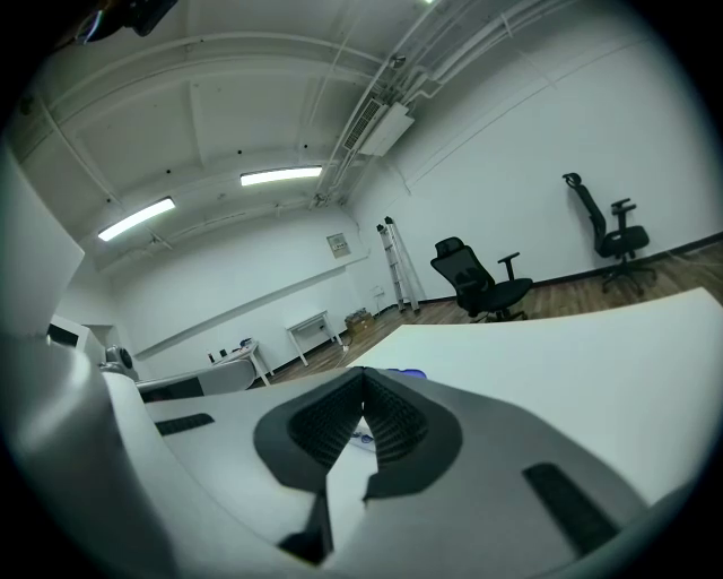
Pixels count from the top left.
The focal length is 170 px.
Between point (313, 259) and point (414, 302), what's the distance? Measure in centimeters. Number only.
218
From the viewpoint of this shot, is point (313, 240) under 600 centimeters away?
yep
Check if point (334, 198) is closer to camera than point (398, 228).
nope
